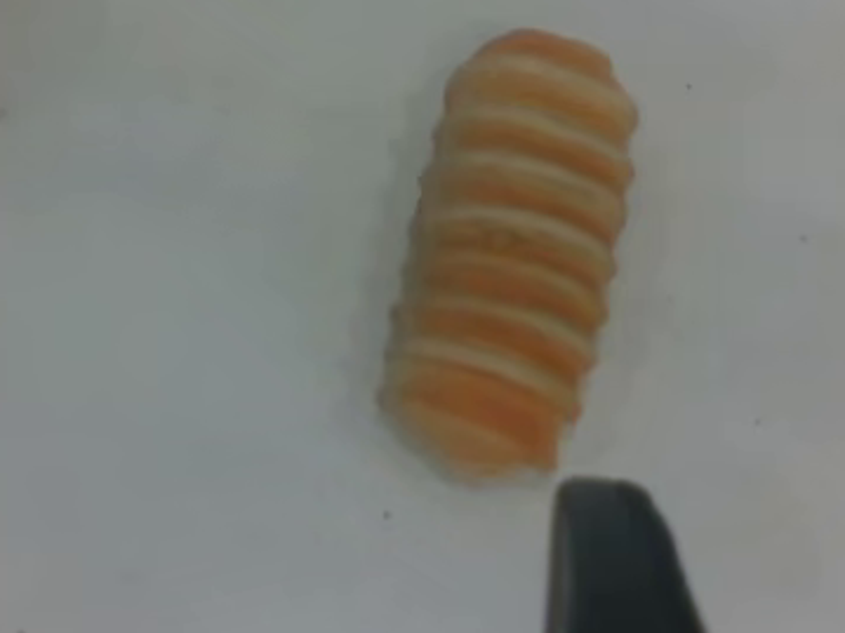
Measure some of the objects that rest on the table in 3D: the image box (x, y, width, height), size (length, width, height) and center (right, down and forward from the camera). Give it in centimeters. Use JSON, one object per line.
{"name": "orange ridged bread roll", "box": [384, 31, 254, 444], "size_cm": [14.4, 6.1, 4.1], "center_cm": [2.7, -2.1, 44.7]}

